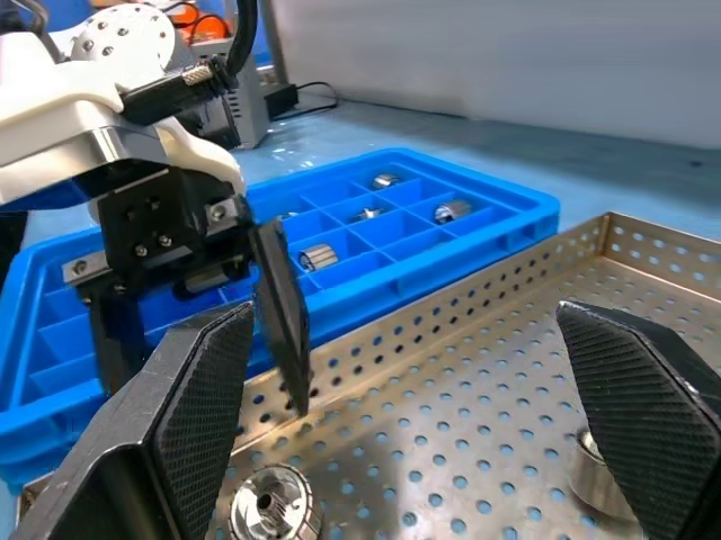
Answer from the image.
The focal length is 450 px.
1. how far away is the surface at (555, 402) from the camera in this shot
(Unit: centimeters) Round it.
24 cm
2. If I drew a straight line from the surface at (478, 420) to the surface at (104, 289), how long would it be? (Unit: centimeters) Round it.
19 cm
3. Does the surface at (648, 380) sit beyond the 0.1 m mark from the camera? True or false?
false
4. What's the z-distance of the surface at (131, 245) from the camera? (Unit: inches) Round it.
6 in
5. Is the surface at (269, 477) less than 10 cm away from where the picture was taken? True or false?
false
